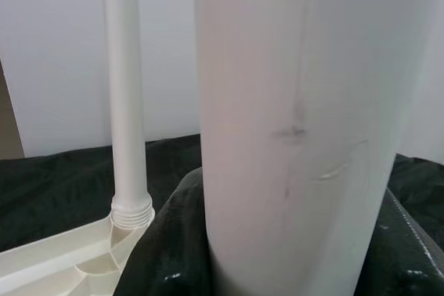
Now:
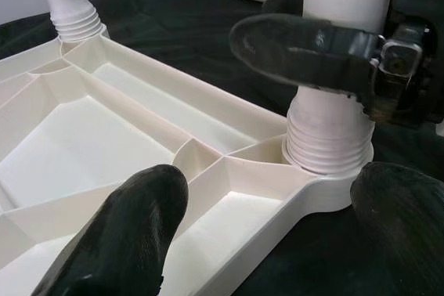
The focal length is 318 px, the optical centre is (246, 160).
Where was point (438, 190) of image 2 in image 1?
on the gripper
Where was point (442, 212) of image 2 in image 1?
on the gripper
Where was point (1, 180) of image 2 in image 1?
out of view
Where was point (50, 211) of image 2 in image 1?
out of view
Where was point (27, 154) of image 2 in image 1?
out of view
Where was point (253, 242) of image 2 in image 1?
out of view
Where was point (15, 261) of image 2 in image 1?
out of view
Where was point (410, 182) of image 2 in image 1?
on the gripper
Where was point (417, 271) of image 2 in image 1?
on the gripper
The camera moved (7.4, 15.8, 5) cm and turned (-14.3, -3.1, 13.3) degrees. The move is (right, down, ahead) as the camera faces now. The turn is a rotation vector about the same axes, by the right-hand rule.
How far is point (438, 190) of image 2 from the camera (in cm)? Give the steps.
Same point in image 1: it moves with the camera, so can't triangulate
Estimated depth ≈ 7.2 cm
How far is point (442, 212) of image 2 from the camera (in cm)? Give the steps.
Same point in image 1: it moves with the camera, so can't triangulate
Estimated depth ≈ 6.6 cm
